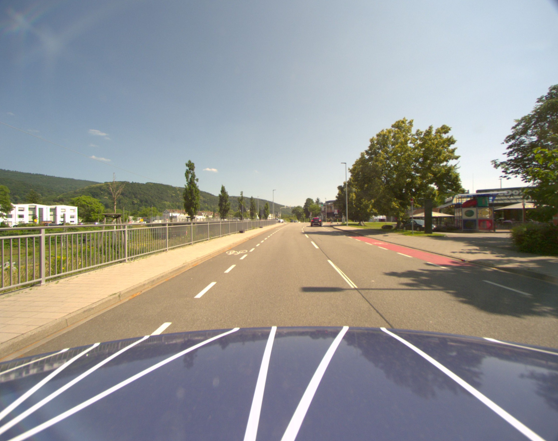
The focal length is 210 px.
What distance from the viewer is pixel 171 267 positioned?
23.0 feet

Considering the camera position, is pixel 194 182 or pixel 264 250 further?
pixel 194 182

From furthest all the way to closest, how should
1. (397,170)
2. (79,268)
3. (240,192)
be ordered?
(240,192), (397,170), (79,268)

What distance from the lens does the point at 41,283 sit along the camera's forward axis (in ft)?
15.4

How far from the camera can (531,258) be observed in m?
7.97

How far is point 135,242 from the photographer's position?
7.64 metres

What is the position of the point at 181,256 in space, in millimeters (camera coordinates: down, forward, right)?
(1541, 9052, -4230)

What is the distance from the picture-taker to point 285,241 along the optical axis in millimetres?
15377

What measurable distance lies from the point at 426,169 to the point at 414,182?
1575 millimetres

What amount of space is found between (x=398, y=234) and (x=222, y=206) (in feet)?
55.9

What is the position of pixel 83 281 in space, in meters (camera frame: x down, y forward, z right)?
(1.59, 5.40, -5.11)

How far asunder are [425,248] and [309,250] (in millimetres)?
6002

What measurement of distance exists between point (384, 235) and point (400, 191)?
248 inches

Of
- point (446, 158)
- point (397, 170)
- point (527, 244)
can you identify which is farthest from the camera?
point (397, 170)

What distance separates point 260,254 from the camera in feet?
32.6

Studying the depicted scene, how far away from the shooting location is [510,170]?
15453mm

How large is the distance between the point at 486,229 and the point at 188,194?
29.0 meters

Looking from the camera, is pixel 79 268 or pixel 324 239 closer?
pixel 79 268

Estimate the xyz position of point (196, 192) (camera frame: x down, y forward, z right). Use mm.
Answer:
(-2118, 16012, -6335)

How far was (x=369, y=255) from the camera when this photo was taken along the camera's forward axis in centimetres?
922

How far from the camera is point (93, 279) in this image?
5625 millimetres

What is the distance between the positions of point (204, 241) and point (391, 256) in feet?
34.9

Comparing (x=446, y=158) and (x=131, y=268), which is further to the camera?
(x=446, y=158)
